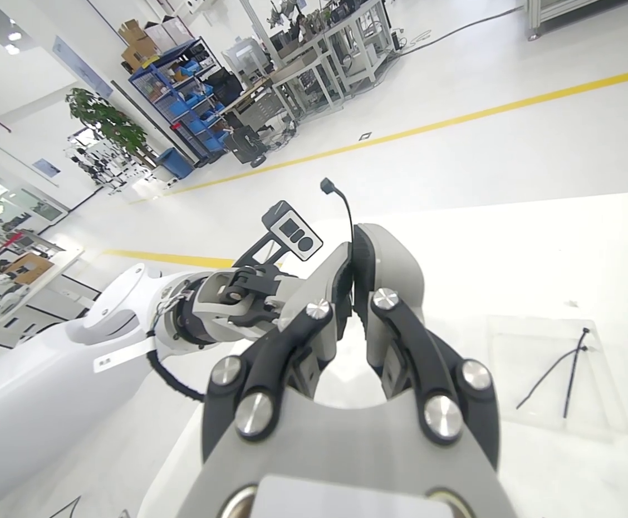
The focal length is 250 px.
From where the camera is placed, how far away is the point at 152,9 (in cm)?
467.1

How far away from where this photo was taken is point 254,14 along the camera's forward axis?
3360mm

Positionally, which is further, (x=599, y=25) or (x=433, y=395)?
(x=599, y=25)

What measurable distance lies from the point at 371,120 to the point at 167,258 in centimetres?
270.6

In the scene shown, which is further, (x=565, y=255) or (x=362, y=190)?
(x=362, y=190)

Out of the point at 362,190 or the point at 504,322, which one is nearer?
the point at 504,322

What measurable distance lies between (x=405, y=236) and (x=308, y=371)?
16.71 inches

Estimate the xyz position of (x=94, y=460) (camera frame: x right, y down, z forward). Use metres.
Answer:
(-1.261, 1.169, 1.772)

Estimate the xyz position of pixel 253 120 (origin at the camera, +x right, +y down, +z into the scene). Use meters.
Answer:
(-0.893, -2.131, 3.796)

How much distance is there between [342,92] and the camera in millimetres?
3491

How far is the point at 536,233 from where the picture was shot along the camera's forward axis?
1.053 ft

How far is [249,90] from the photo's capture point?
3573 mm

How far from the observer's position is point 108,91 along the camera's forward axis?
4.399m

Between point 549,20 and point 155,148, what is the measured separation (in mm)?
6106

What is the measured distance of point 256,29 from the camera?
136.80 inches

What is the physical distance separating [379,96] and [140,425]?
375.3 cm

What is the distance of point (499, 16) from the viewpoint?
8.265ft
